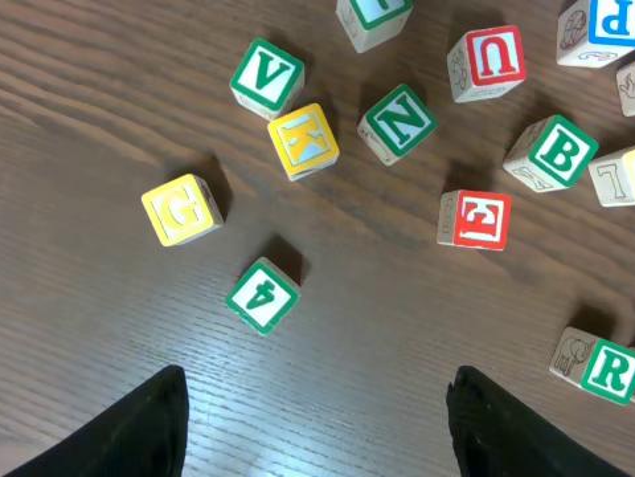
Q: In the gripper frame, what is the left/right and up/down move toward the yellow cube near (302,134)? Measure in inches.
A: left by 0.3 inches / up by 0.9 inches
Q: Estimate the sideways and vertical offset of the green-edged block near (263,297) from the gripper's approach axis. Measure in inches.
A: left by 1.1 inches / down by 2.2 inches
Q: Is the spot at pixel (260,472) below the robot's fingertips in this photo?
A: yes
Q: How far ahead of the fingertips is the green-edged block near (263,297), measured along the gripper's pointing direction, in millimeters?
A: approx. 120 millimeters
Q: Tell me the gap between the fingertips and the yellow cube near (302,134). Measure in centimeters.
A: approx. 15.8 centimeters
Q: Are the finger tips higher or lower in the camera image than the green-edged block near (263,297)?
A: lower
